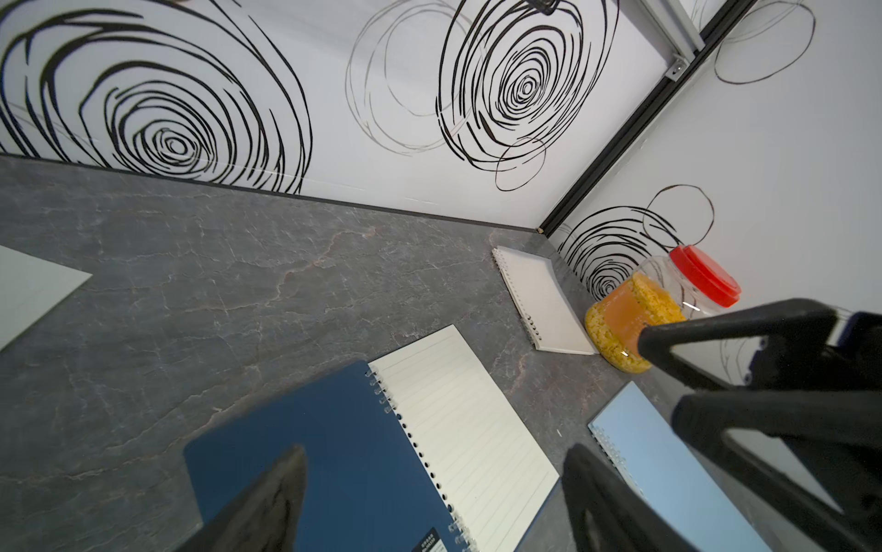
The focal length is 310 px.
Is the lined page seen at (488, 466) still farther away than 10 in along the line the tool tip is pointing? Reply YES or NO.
NO
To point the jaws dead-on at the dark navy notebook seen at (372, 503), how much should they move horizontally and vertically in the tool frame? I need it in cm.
5.3 cm left, then 17.6 cm down
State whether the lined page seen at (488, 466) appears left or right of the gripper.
right
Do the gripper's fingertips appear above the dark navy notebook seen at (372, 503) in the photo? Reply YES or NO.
YES
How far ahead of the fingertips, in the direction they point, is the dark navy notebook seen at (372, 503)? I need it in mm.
84 mm
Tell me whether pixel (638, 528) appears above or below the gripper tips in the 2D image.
below
